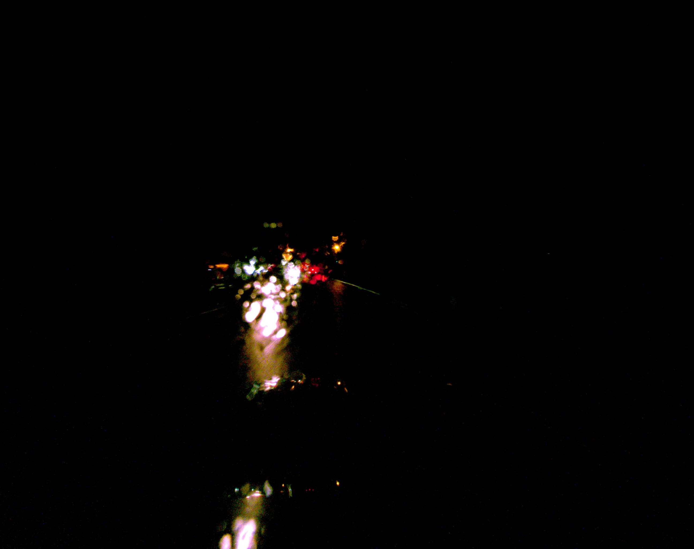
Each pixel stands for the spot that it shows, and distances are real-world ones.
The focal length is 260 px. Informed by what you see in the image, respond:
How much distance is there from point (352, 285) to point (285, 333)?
76.9 feet

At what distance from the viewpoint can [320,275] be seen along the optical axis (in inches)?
2807

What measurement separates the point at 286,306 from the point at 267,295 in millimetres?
1369

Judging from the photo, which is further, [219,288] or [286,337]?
[219,288]

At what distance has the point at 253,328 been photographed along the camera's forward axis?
23.9 feet

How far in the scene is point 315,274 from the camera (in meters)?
71.0

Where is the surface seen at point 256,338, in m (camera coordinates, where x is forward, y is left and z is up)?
(6.35, 2.34, -1.57)

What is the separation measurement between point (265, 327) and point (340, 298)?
8537 millimetres

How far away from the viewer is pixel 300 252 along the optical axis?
184 feet

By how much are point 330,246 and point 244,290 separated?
150ft

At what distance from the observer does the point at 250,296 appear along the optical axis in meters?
17.3

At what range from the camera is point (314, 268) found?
71062mm

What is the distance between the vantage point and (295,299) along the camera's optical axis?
16545 mm

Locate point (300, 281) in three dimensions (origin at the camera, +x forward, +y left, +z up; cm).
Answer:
(1676, 333, -54)

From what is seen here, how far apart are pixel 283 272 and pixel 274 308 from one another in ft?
7.50

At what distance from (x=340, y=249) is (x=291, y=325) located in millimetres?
64190

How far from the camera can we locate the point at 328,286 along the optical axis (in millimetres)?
71360

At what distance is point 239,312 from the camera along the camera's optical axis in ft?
34.3

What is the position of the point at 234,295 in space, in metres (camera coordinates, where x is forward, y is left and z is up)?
(26.60, 12.04, -2.22)
